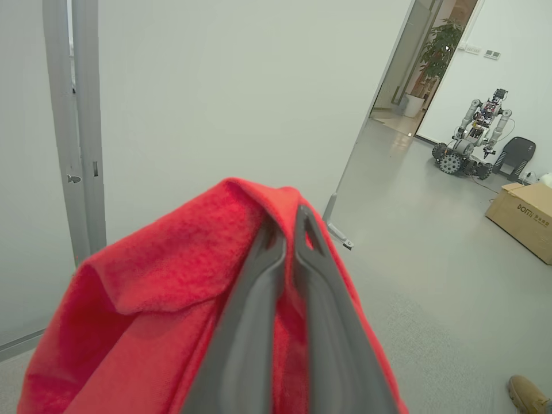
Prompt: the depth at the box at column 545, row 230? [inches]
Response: Approx. 74.7 inches

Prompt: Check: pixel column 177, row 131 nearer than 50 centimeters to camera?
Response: Nope

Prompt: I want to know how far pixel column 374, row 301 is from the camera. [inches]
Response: Approx. 25.1 inches

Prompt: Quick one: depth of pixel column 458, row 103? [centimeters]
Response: Approx. 364.2 centimeters

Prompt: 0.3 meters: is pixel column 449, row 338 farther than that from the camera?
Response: Yep

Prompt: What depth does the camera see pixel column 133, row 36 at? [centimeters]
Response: Approx. 47.7 centimeters

